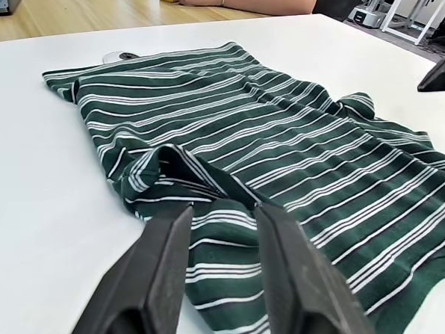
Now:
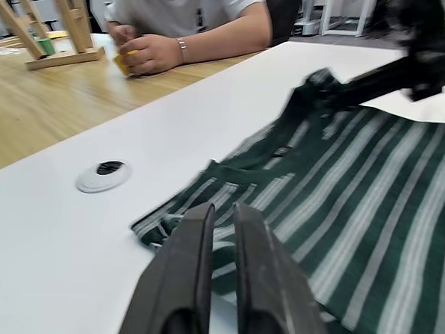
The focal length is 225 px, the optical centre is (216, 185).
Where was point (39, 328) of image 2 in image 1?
[58, 119]
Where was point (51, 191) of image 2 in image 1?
[81, 59]
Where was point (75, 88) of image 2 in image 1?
out of view
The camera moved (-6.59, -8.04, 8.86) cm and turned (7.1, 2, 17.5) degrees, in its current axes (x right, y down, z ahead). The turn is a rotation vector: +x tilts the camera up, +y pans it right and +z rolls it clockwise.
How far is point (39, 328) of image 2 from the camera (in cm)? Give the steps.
In image 1: (58, 119)
Lens distortion: small
Without the rotation = (58, 119) rotated by (-7.1, -2, -17.5) degrees = (40, 198)
Shift in y = 198 - 328 = -130 px
Pixels from centre = 198 - 185 = 13 px
Depth = (focal length * move down - pixels from centre * move ahead) / shift = (225 * (-8.04) - 13 * 8.86) / (-130) = (-1809 - 115.18) / (-130) = -1924.18 / (-130) = 14.8 cm
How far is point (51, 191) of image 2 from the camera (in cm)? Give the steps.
In image 1: (81, 59)
Lens distortion: small
Without the rotation = (81, 59) rotated by (-7.1, -2, -17.5) degrees = (50, 136)
Shift in y = 136 - 191 = -55 px
Pixels from centre = 136 - 185 = -49 px
Depth = (focal length * move down - pixels from centre * move ahead) / shift = (225 * (-8.04) - (-49) * 8.86) / (-55) = (-1809 - (-434.14)) / (-55) = -1374.86 / (-55) = 25.0 cm
